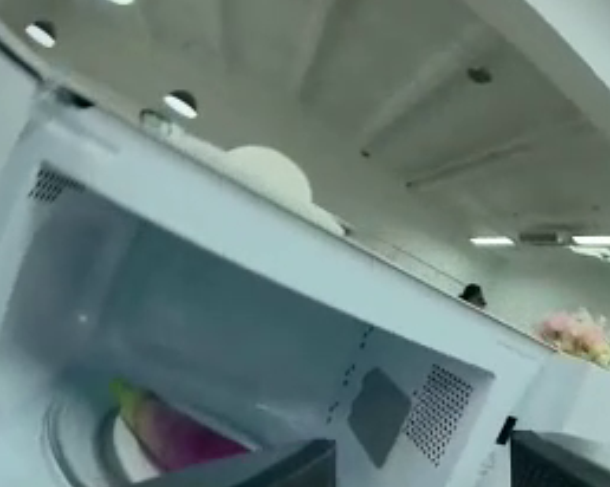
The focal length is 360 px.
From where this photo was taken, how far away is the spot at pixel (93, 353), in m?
Close to 0.37 m.
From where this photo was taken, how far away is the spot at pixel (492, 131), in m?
Close to 3.40 m.
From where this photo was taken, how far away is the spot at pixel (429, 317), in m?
Close to 0.19 m.
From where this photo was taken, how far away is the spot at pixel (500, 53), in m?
Close to 2.48 m.
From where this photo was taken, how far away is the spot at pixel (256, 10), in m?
Close to 3.72 m.
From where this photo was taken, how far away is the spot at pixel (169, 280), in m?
Close to 0.41 m.
